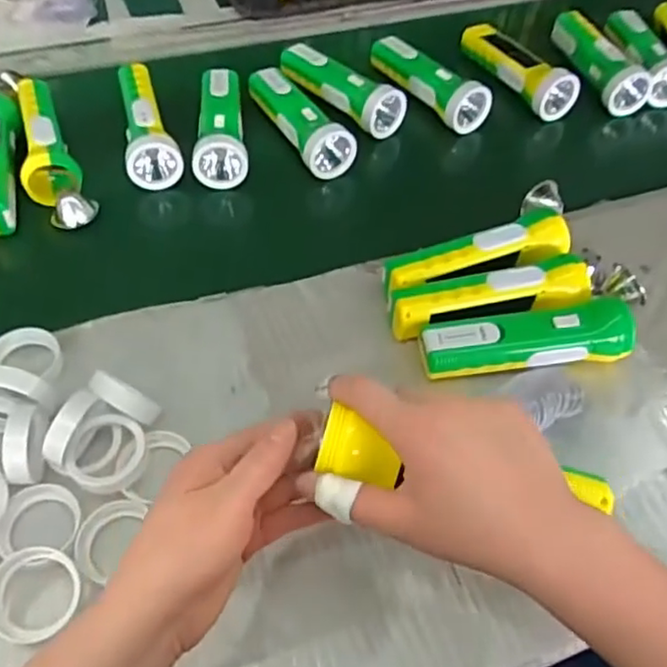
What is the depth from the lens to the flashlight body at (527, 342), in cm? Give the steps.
Edge pixels: (421, 352), (636, 325)
Actual size across the line of sight ≈ 17.2 cm
Size in pixels = √((636 - 421)² + (352 - 325)²) = 217 px
Focal length ≈ 650 px
Depth = focal length × actual size / size in pixels = 650 × 17.2 / 217 = 51.5 cm
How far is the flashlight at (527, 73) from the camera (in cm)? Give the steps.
Edge pixels: (471, 25), (570, 110)
Actual size across the line of sight ≈ 15.4 cm
Size in pixels = √((570 - 471)² + (110 - 25)²) = 130 px
Depth = focal length × actual size / size in pixels = 650 × 15.4 / 130 = 77.0 cm
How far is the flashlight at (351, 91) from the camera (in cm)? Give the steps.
Edge pixels: (287, 47), (400, 126)
Actual size across the line of sight ≈ 15.5 cm
Size in pixels = √((400 - 287)² + (126 - 47)²) = 138 px
Depth = focal length × actual size / size in pixels = 650 × 15.5 / 138 = 73.0 cm
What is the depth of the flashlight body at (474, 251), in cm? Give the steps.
Edge pixels: (385, 273), (568, 226)
Actual size across the line of sight ≈ 16.3 cm
Size in pixels = √((568 - 385)² + (273 - 226)²) = 189 px
Depth = focal length × actual size / size in pixels = 650 × 16.3 / 189 = 56.1 cm
